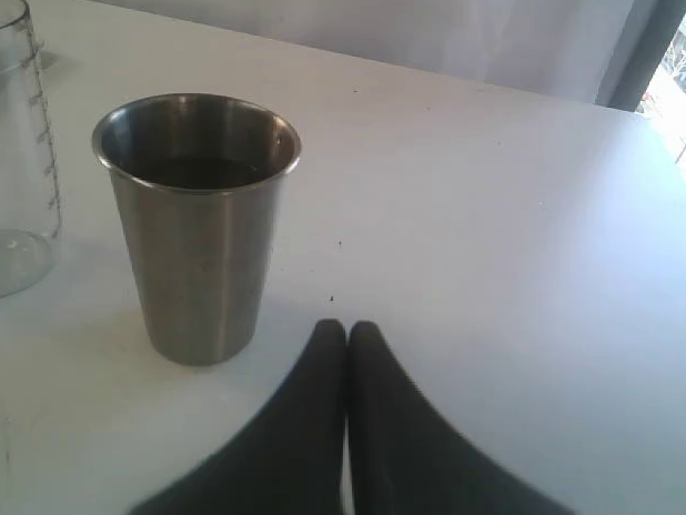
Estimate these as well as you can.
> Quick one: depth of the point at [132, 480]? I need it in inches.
9.7 in
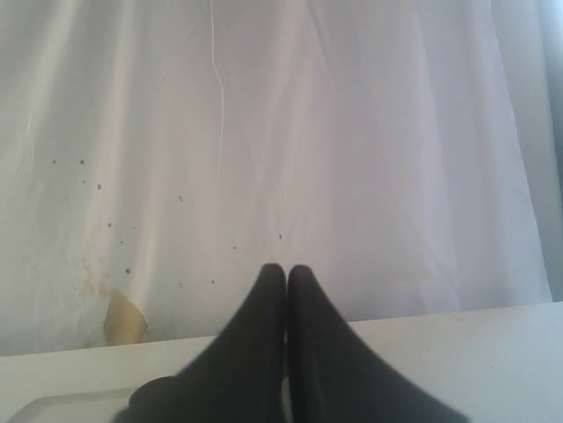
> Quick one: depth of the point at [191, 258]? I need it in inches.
34.5 in
